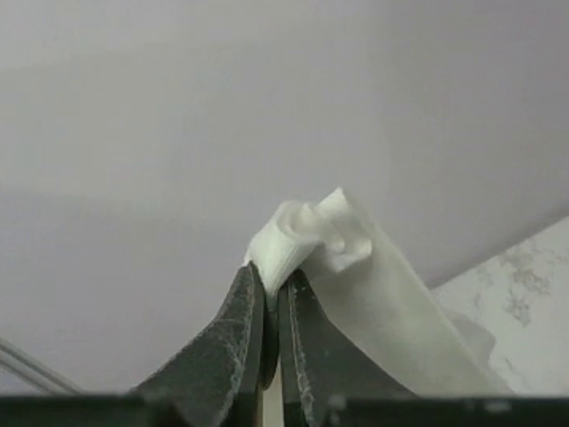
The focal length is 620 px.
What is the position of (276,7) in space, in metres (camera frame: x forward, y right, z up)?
(0.685, -0.009, 0.230)

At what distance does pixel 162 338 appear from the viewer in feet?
3.427

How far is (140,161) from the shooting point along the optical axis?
2.702 ft

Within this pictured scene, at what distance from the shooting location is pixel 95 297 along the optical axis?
38.99 inches

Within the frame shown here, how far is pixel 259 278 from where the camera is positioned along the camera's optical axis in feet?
0.439

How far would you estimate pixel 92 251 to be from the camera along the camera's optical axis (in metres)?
0.929

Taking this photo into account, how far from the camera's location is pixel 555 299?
2.492 ft

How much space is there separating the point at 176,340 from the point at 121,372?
0.145 metres

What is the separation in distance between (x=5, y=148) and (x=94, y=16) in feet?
0.786

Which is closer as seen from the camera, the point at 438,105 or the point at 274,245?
the point at 274,245

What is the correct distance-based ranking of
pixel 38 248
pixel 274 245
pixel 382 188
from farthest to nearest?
pixel 38 248 > pixel 382 188 > pixel 274 245

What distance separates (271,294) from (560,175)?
767 millimetres

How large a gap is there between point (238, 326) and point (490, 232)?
816 mm

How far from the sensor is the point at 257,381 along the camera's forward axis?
8.6cm

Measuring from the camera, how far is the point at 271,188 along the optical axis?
84.0 cm

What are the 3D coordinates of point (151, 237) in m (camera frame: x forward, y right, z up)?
(0.905, -0.194, -0.034)

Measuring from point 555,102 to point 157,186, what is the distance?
0.520 metres

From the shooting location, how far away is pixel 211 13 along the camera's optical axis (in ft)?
2.276

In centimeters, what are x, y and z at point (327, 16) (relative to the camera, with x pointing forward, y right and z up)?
(69.0, 4.8, 22.1)

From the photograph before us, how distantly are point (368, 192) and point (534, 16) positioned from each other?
0.296 m

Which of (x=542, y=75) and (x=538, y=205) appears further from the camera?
(x=538, y=205)

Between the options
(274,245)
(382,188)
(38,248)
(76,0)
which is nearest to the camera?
(274,245)

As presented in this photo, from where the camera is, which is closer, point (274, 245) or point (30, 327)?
point (274, 245)
